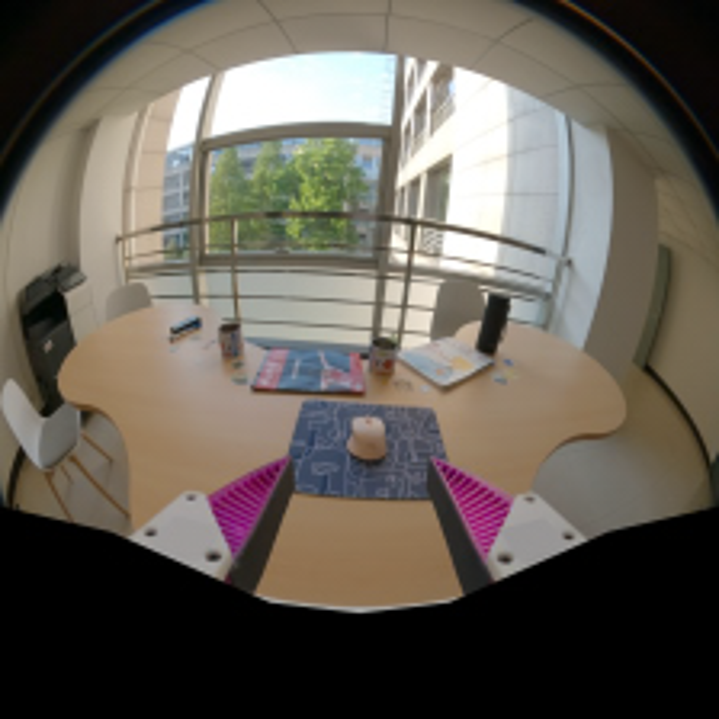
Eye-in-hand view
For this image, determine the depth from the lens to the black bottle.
86.1cm

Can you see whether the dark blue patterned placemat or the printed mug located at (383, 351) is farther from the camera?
The printed mug

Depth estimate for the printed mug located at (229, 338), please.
74.4cm

